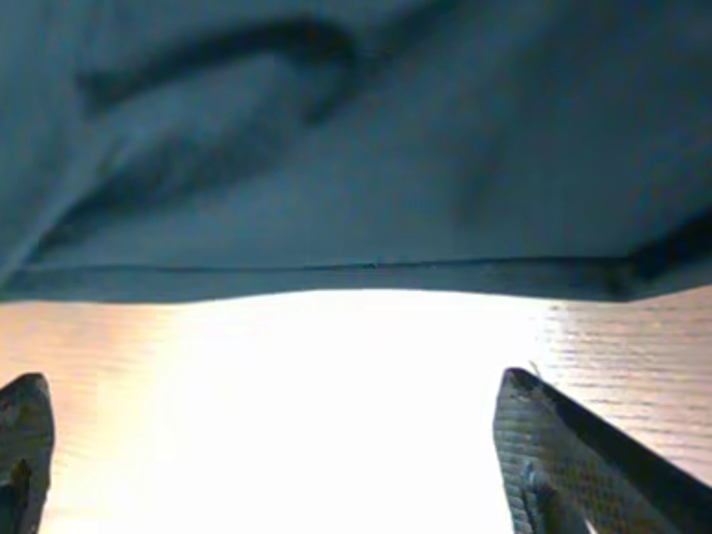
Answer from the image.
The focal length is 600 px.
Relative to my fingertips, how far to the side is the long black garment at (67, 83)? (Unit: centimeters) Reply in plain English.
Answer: Something like 8.6 cm left.
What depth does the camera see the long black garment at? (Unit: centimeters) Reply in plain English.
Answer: I'd say 25.0 cm.
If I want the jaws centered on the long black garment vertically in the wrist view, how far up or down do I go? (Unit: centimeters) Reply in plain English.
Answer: Target offset 1.2 cm up.
